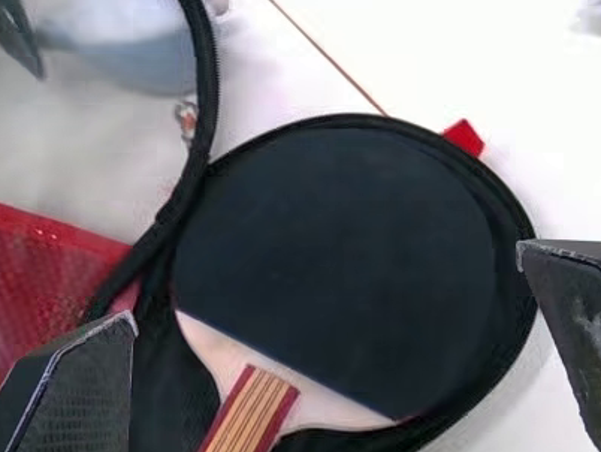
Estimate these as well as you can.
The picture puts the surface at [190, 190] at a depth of 28.0 cm.
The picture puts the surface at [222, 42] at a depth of 34.8 cm.
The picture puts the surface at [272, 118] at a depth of 32.0 cm.
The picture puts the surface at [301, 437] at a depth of 21.8 cm.
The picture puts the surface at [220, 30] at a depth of 35.4 cm.
